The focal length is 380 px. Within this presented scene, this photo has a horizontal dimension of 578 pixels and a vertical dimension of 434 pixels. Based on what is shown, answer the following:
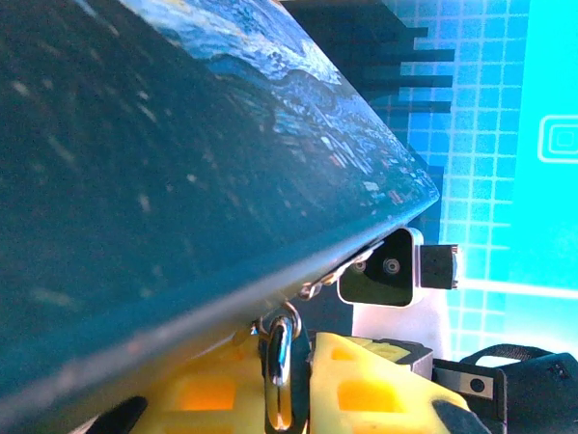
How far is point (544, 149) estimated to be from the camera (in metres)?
0.606

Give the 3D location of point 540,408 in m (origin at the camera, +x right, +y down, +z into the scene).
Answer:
(0.135, 0.103, 0.201)

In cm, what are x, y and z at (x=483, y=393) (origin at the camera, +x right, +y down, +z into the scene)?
(8.8, 8.0, 16.8)

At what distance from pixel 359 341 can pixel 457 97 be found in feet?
1.892

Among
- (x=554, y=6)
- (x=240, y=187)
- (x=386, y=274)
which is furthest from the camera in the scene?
(x=554, y=6)

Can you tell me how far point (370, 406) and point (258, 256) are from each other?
1.51 inches

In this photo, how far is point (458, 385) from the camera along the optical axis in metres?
0.174

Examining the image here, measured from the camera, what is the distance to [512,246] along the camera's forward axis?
24.23 inches

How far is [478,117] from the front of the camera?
2.047 ft

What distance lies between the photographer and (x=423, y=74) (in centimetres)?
63.9

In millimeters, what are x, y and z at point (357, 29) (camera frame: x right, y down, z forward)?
(120, -328, 658)

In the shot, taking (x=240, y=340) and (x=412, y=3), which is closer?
(x=240, y=340)

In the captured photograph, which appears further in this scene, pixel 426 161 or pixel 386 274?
pixel 426 161

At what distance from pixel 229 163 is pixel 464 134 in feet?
2.146

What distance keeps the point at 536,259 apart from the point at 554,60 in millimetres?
321

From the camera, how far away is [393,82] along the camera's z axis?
649mm

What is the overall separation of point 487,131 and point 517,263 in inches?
8.75

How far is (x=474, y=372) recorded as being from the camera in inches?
6.87

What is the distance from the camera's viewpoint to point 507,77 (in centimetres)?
61.5

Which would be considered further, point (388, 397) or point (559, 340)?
point (559, 340)

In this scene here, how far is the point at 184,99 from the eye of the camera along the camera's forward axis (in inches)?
2.43

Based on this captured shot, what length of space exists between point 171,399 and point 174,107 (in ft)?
0.157

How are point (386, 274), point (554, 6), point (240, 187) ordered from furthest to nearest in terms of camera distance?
point (554, 6), point (386, 274), point (240, 187)
